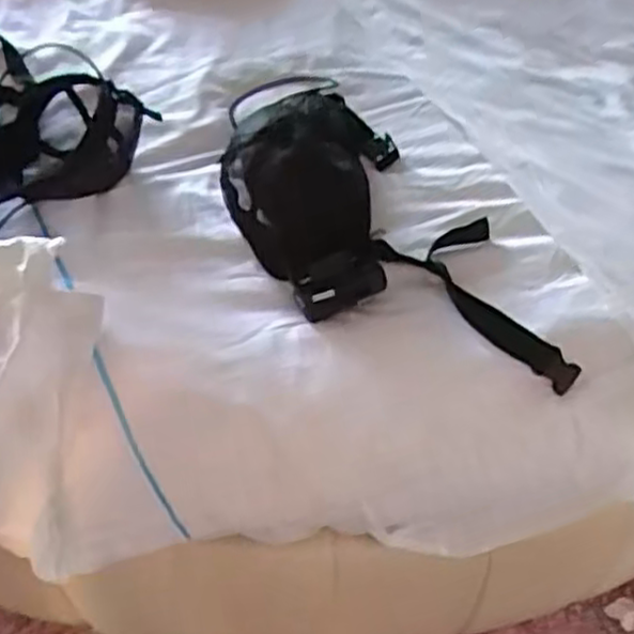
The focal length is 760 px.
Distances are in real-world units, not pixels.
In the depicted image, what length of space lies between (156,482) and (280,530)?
0.152 meters

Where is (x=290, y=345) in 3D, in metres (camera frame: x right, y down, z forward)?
(-0.030, 0.032, 0.838)

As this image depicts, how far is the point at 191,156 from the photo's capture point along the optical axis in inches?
39.72

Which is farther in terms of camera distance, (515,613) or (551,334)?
(515,613)

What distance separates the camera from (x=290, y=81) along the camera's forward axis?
3.509 feet

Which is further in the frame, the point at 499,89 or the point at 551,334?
the point at 499,89

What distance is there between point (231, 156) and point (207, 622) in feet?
2.020

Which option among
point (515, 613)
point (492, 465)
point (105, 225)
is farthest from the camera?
point (515, 613)

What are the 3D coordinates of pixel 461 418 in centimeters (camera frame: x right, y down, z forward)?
(15.2, 10.7, 81.2)

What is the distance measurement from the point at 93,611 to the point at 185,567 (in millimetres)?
211

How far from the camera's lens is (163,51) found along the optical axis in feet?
3.663

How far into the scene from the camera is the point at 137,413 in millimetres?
775

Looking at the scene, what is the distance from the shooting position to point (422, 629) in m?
1.060

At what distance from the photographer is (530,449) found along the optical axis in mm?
829

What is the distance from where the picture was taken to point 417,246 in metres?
0.912

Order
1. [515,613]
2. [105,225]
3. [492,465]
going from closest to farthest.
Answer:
[492,465], [105,225], [515,613]

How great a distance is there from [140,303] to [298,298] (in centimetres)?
17.9

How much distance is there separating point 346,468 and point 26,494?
347 millimetres

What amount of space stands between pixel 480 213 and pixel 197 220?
1.141ft

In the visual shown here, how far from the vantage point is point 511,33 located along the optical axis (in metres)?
1.075

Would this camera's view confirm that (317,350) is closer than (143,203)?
Yes

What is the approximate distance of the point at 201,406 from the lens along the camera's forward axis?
786mm

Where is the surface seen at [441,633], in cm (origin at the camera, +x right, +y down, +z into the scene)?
(17.4, 44.6, 107.7)
